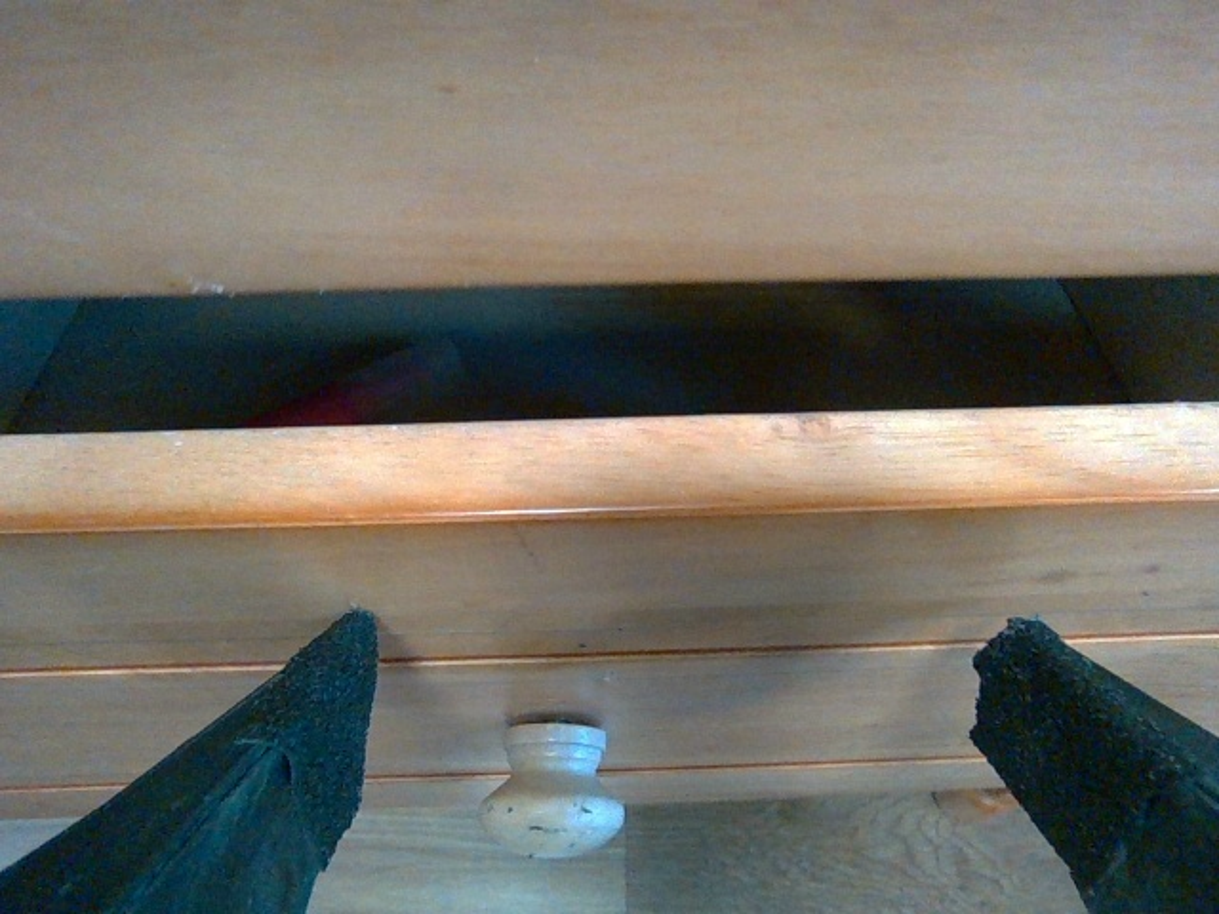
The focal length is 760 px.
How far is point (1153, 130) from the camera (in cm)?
7.1
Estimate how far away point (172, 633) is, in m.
0.096
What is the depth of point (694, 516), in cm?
7.9
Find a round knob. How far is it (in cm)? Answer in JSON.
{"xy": [555, 789], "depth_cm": 12.3}
